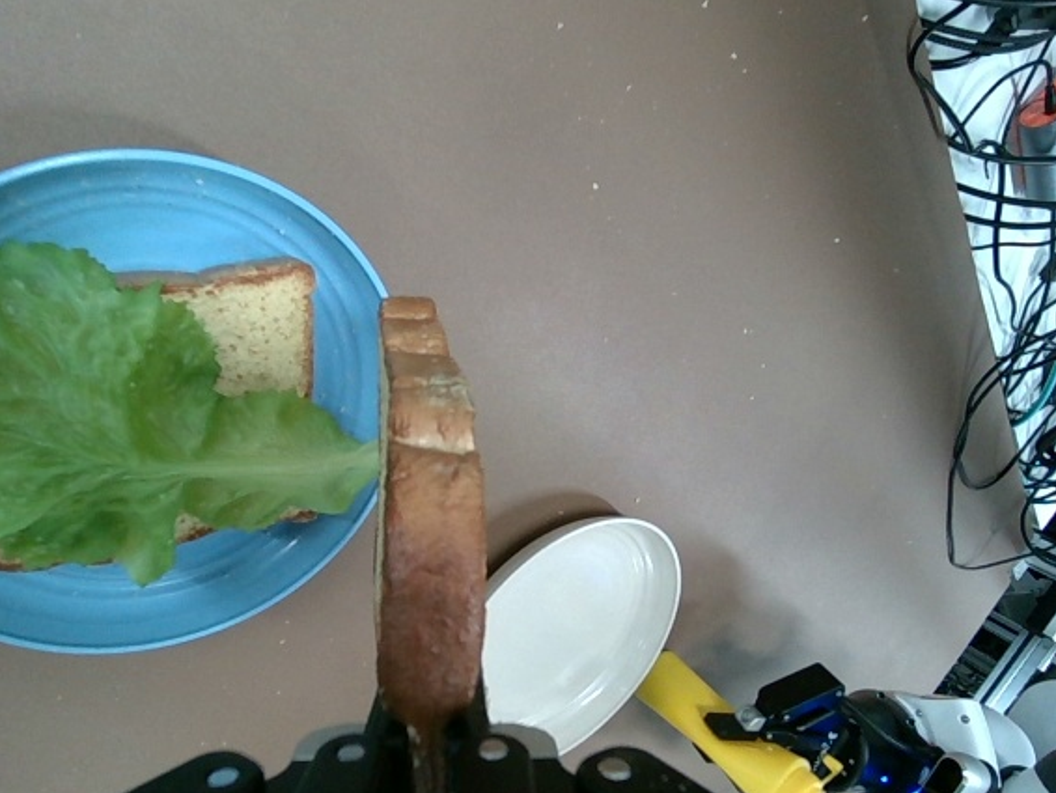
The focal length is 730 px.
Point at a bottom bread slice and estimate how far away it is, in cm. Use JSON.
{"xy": [250, 321], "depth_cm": 27.5}
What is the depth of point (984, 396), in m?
0.74
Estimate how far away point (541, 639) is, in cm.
48.8
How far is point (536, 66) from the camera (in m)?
0.32
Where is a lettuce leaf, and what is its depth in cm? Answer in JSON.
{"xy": [83, 405], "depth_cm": 23.5}
